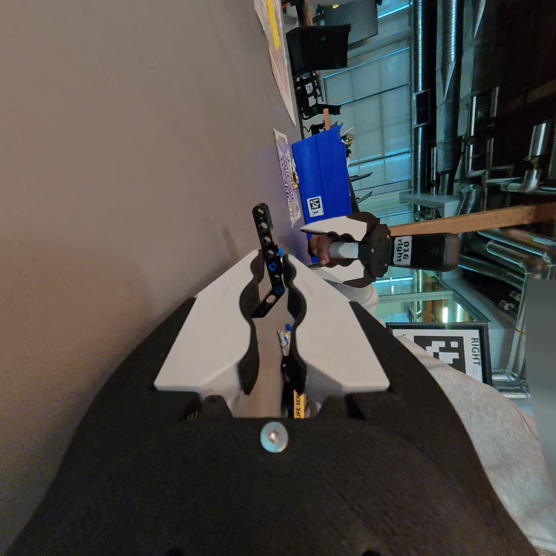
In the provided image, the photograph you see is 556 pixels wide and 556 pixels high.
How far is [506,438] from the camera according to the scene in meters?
0.298

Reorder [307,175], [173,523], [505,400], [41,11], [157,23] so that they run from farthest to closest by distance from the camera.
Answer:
[307,175]
[505,400]
[157,23]
[41,11]
[173,523]

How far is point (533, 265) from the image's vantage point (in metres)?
2.226

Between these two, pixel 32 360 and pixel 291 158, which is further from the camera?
pixel 291 158

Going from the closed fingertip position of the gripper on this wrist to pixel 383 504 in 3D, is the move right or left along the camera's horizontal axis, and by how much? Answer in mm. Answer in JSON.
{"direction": "right", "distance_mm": 19}

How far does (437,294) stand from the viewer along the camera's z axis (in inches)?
149.24

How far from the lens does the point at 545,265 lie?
7.087 ft

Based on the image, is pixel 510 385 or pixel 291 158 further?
pixel 510 385

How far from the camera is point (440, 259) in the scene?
10.46 inches

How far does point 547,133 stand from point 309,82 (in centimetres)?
277.3

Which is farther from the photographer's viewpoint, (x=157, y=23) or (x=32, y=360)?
(x=157, y=23)

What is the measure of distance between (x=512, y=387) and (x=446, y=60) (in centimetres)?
501.5

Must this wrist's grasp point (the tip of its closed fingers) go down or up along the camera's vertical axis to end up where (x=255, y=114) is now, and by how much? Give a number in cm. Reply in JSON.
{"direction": "up", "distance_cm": 17.1}

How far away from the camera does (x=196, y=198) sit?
135mm

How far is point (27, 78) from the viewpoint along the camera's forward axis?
0.064 metres

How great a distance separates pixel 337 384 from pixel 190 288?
0.086 m

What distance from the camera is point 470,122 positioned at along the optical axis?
353.1 centimetres

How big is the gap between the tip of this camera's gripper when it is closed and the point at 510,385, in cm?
366.0

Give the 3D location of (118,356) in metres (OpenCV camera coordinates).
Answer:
(-0.055, 0.027, 0.080)

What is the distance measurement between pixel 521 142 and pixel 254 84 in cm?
445.6

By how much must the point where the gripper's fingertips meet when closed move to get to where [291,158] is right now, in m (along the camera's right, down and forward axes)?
(0.026, -0.220, 0.305)

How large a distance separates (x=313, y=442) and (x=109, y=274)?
0.081 metres

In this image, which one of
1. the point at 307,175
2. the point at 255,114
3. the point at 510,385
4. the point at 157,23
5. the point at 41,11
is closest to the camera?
the point at 41,11

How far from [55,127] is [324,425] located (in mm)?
110

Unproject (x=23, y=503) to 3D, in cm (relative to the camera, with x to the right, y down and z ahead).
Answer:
(-5.9, 5.2, 5.4)

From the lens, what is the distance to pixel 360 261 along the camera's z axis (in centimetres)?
30.6

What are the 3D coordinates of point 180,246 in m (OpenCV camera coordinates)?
(-0.049, -0.016, 0.117)
